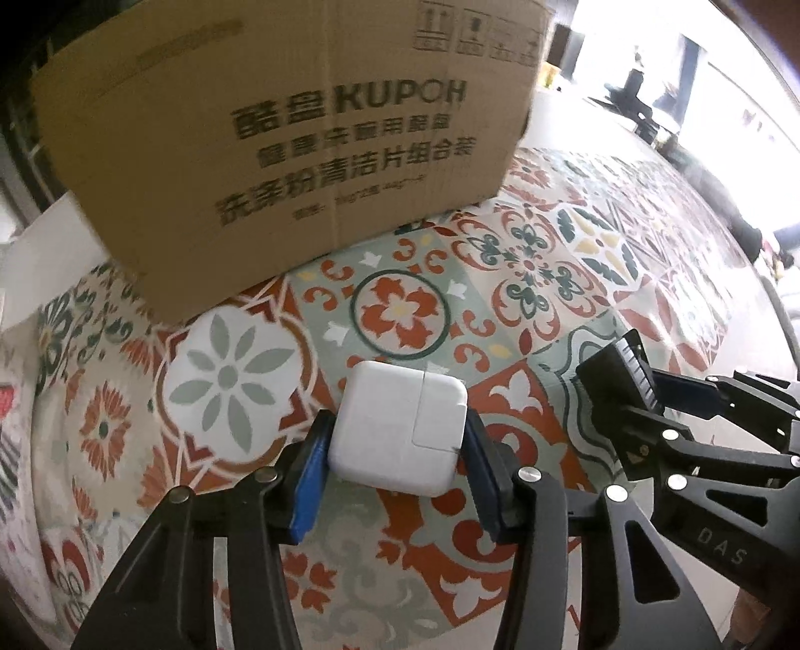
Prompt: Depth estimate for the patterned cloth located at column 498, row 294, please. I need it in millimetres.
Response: The camera is 167 millimetres from the patterned cloth located at column 498, row 294.

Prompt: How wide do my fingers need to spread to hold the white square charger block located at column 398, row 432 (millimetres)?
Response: Maybe 43 millimetres.

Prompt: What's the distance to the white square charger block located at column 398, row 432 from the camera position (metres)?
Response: The camera is 0.10 metres from the white square charger block located at column 398, row 432.

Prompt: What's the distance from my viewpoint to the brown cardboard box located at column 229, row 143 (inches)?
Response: Maybe 3 inches.

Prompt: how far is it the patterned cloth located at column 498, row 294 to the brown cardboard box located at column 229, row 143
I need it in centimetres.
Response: About 15 centimetres, straight-line.

